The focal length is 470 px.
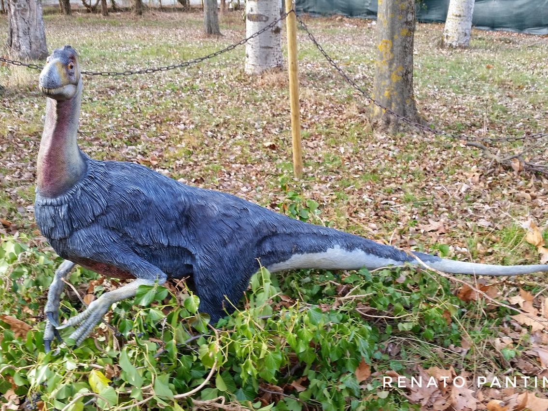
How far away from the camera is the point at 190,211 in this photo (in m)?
2.55

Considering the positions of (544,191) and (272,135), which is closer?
(544,191)

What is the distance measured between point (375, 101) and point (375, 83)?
68 centimetres

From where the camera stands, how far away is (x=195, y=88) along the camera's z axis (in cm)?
813

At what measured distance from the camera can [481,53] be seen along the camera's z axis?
38.5 feet

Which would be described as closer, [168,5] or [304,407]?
[304,407]

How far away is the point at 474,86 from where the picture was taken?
28.9 feet

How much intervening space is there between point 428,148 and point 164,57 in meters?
6.50

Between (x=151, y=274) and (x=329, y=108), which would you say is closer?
(x=151, y=274)

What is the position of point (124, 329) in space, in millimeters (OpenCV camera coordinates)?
(-716, 596, 2286)

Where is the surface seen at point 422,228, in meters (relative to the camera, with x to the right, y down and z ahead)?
(1.38, 0.21, 4.42)

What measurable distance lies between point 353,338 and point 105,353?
1.29m

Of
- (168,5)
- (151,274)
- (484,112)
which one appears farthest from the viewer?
(168,5)

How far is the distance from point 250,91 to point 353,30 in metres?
9.19

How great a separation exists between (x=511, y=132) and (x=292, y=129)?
10.9 ft

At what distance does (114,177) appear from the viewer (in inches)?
93.8

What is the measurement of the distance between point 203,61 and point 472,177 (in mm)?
6504

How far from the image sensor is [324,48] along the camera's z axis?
11896 mm

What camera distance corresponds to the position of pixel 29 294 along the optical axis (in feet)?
10.1

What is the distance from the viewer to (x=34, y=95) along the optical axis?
288 inches

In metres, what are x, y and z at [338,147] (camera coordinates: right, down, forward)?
(0.84, -0.76, 6.14)

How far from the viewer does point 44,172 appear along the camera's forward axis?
2.18 metres

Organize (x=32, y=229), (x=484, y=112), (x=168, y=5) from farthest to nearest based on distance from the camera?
(x=168, y=5) → (x=484, y=112) → (x=32, y=229)
